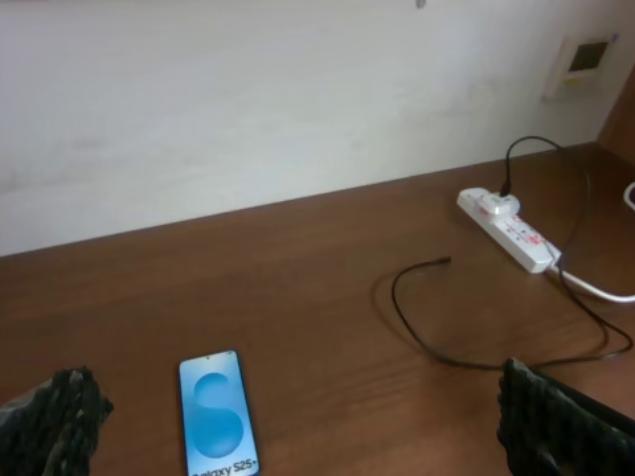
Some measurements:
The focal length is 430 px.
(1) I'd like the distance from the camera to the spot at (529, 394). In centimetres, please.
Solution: ~8.7 cm
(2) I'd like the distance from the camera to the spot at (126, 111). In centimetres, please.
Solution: ~59.8 cm
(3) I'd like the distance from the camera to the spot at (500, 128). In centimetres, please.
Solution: ~90.7 cm
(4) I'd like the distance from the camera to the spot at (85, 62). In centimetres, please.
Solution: ~54.2 cm
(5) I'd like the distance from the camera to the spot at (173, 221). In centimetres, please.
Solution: ~74.4 cm
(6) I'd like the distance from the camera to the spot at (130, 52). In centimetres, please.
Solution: ~55.4 cm
